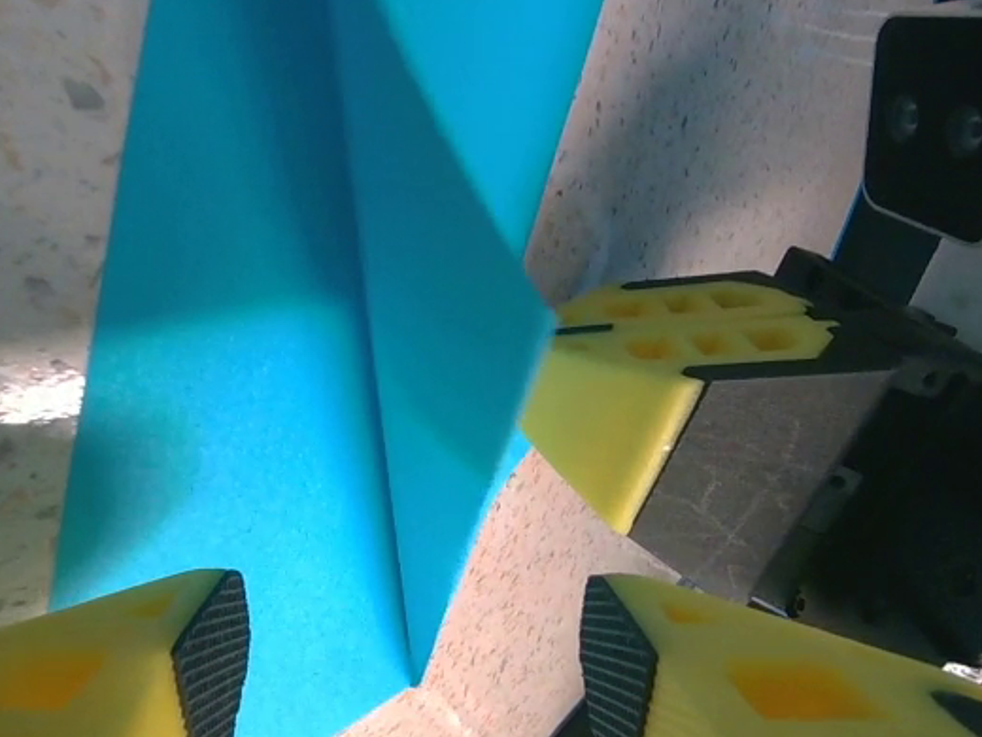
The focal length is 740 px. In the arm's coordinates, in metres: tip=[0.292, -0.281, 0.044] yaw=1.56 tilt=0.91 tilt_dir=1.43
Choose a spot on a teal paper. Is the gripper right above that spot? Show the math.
Teal paper: at (325, 325)
Going straight down, the gripper lands at: (238, 488)
Gap right in the picture ≈ 0.021 m
Gap up in the picture ≈ 0.019 m
Picture right, in the arm's axes = (cos(yaw), sin(yaw)) = (cos(1.56), sin(1.56)) = (0.011, 1.000)
Picture up, in the arm's axes = (-sin(yaw), cos(yaw)) = (-1.000, 0.011)
Move = gap right * picture right + gap up * picture up = 0.021 * (0.011, 1.000) + 0.019 * (-1.000, 0.011) = (-0.019, 0.021) m
New position = tip + move = (0.292, -0.281) + (-0.019, 0.021) = (0.273, -0.260) m
Length of the move = sqrt((-0.019)^2 + 0.021^2) = 0.028 m
Lined up (within 0.02 m)? 0.028 >= 0.02, so no
